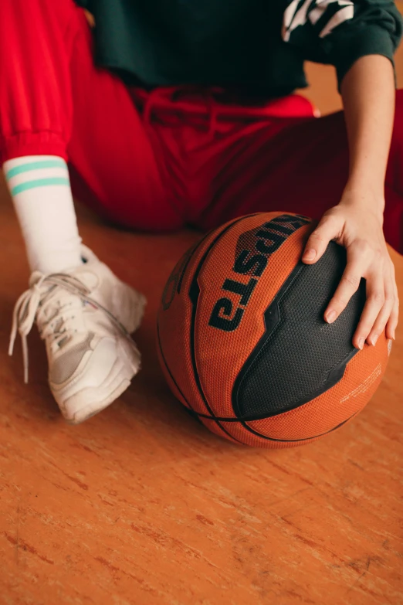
sensor-to-white crew sock at (45, 211) distance: 83.0 cm.
sensor-to-pixel (150, 511) distance: 73.4 cm.
sensor-to-sleeve cuff at (360, 48) distance: 82.3 cm.
sensor-to-white sneaker at (82, 334) distance: 80.8 cm.
